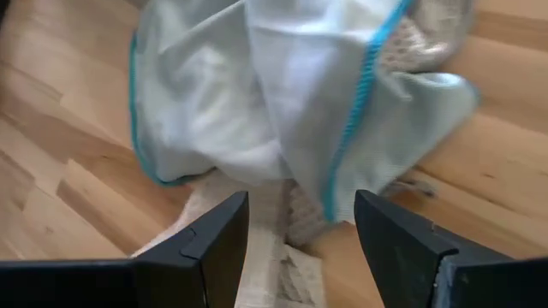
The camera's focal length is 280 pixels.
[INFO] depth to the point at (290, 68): 144 mm
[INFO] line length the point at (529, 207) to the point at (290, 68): 153 mm
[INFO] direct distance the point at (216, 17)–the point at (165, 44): 47 mm
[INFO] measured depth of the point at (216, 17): 182 mm
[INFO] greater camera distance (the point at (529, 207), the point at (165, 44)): the point at (165, 44)
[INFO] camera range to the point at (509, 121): 160 mm
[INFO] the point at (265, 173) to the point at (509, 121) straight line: 146 mm
